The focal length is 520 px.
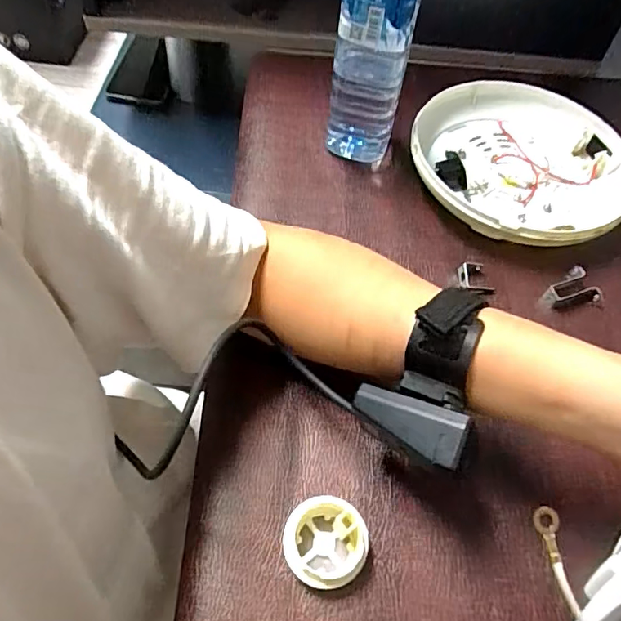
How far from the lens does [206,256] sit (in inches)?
11.04

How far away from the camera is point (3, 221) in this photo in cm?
19.3

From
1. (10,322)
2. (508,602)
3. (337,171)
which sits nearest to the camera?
(10,322)

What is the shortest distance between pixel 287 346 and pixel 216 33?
1.419 feet

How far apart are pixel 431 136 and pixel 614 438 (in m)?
0.367

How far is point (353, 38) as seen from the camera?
40.9 centimetres

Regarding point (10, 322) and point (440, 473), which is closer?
point (10, 322)

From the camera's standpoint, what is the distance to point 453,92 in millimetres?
521

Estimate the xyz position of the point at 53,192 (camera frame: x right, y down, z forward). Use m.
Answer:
(-0.098, -0.045, 0.200)

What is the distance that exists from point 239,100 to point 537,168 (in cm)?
38.1

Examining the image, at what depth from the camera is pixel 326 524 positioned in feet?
1.055

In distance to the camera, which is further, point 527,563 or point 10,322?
point 527,563

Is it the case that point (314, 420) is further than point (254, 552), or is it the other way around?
point (314, 420)

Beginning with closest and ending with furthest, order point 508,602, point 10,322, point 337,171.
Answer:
point 10,322 < point 508,602 < point 337,171

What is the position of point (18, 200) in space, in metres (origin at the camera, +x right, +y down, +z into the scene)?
(-0.108, -0.041, 0.195)

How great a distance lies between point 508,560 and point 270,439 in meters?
0.164

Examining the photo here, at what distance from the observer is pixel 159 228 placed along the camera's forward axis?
25.5cm

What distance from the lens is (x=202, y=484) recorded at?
1.105ft

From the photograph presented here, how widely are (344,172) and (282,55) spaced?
20.8 centimetres

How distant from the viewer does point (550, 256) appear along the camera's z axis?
443 millimetres

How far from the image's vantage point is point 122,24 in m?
0.570

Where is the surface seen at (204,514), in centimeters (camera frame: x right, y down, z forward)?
(-6.4, 12.4, 32.5)

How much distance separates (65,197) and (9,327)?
0.053 metres
